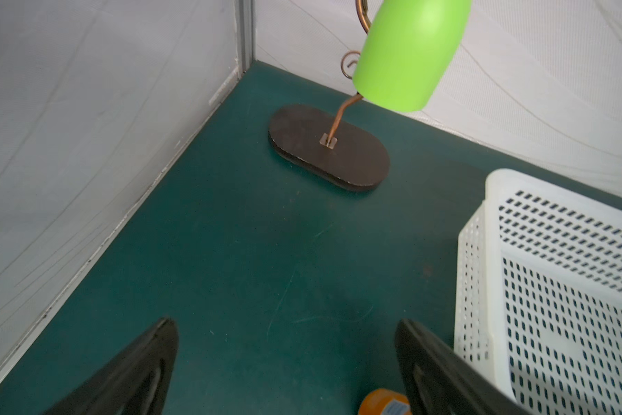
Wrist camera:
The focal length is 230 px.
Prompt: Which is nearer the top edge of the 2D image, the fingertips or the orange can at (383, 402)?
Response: the fingertips

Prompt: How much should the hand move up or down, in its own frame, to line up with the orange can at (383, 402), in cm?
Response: 16.6 cm down

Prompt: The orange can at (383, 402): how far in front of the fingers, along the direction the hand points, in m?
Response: ~0.051 m

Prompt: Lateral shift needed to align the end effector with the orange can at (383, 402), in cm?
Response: 9.0 cm to the right

